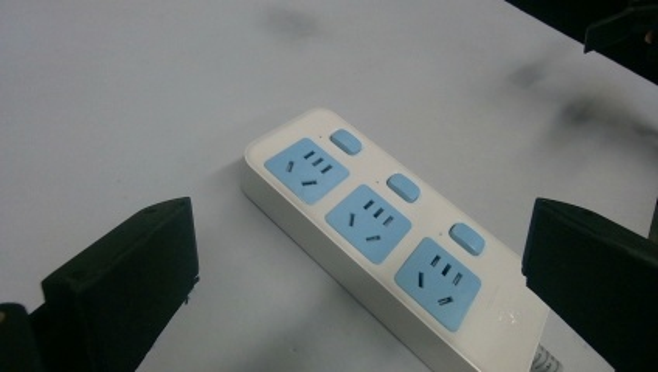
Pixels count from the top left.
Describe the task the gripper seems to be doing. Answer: The open gripper seems to be reaching toward a power strip on a pale surface.
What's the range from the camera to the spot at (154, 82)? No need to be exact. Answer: approx. 230 mm
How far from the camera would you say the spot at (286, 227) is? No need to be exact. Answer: approx. 179 mm
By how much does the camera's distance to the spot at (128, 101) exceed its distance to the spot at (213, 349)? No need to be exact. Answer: approx. 70 mm
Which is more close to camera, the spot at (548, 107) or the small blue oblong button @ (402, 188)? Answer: the small blue oblong button @ (402, 188)
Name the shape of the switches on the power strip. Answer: Oblong with rounded ends
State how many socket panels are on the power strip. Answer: There are three socket panels on the power strip.
